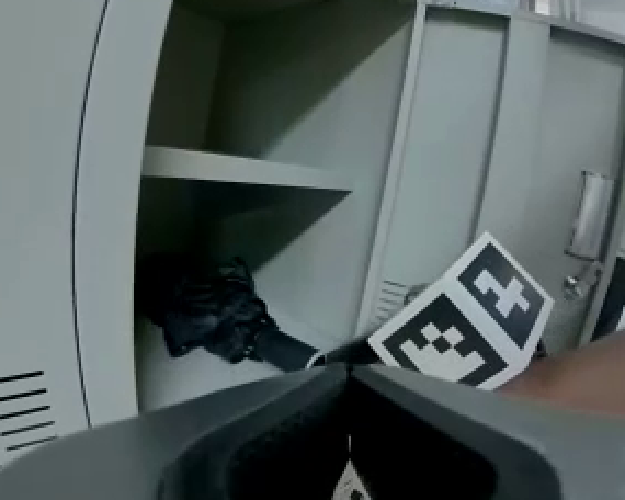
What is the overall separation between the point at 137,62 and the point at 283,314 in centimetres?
39.7

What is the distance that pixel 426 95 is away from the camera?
310 millimetres

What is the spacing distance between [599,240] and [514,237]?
96mm

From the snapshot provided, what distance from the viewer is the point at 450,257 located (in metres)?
0.333

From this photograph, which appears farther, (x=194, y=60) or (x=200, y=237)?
(x=200, y=237)

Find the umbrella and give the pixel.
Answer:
(209, 310)

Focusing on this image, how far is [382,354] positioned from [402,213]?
0.195 metres

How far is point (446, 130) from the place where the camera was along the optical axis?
1.017ft

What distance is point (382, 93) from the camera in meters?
0.340

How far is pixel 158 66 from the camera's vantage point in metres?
0.469

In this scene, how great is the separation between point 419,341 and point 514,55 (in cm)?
29.7

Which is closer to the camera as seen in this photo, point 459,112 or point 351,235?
point 459,112

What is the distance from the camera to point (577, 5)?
348.7 centimetres

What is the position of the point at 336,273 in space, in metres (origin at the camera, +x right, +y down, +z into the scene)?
(0.030, 0.029, 0.409)

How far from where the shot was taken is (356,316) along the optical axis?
391 millimetres

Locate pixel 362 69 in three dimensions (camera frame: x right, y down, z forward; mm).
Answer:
(58, -214, 353)

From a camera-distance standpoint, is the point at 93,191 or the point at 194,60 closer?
the point at 93,191

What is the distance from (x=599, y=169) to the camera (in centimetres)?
26.6
